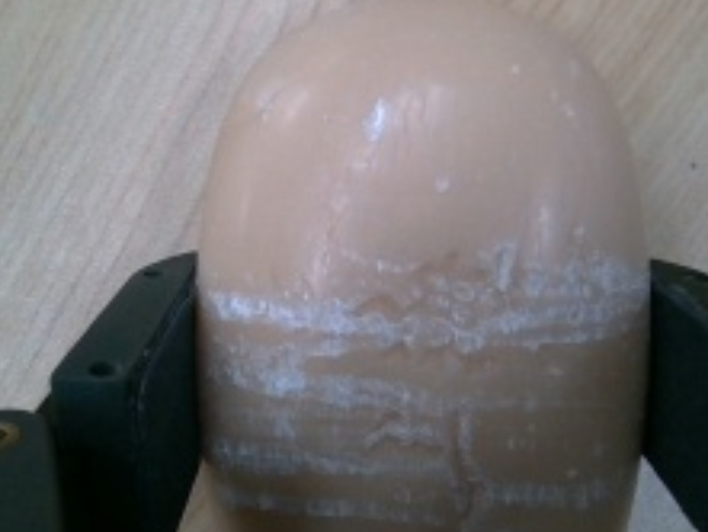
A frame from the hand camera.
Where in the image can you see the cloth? No cloth in view, so I can't say.
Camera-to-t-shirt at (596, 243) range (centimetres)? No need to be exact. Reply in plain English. I can't find the t-shirt in this picture.
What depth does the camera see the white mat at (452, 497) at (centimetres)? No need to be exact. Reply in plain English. I can't answer that: there isn't a white mat in the photo.
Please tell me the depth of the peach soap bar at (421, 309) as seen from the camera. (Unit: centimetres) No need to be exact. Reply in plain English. Around 7 cm.
